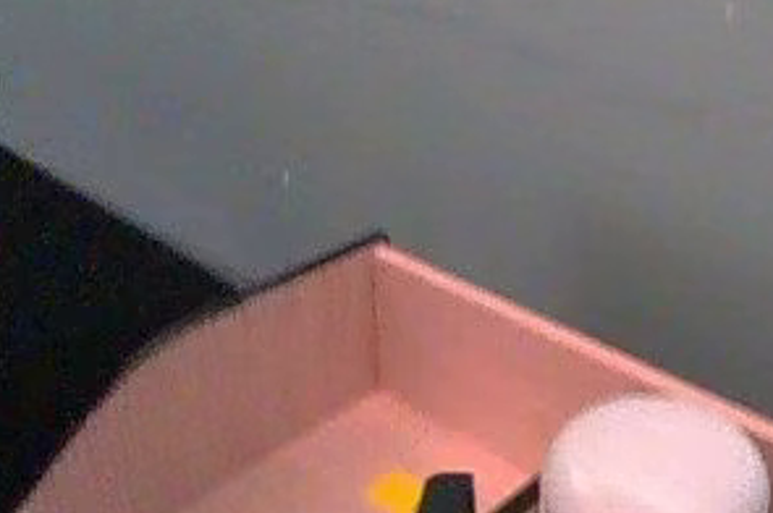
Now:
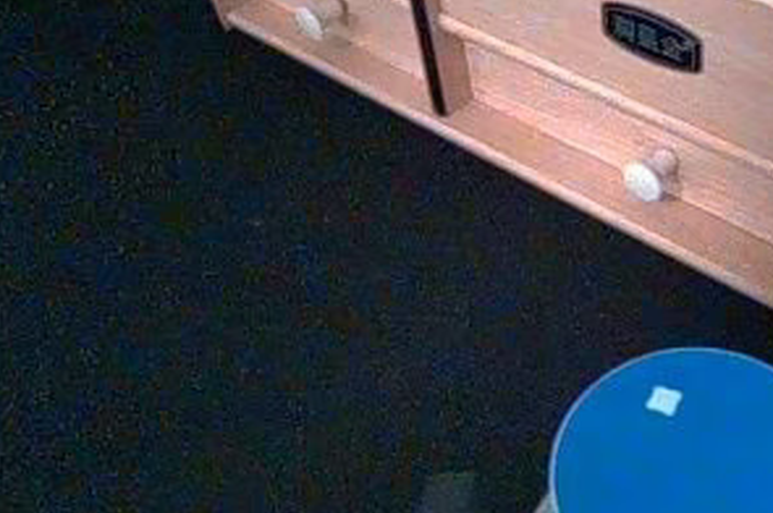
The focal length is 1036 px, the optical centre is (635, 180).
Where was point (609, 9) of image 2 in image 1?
out of view
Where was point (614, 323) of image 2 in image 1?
out of view
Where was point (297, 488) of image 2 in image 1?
out of view
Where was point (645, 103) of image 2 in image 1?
out of view
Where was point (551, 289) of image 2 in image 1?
out of view
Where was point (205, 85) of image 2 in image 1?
out of view
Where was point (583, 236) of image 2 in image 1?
out of view
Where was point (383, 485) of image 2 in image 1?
out of view
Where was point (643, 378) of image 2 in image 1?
out of view
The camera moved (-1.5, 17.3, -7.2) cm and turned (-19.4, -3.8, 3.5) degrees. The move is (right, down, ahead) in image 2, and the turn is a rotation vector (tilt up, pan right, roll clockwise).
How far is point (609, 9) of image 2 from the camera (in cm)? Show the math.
Match in image 1: out of view, so can't triangulate
Depth ≈ 26.2 cm
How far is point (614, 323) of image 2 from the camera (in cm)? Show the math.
Match in image 1: out of view, so can't triangulate
Depth ≈ 28.1 cm
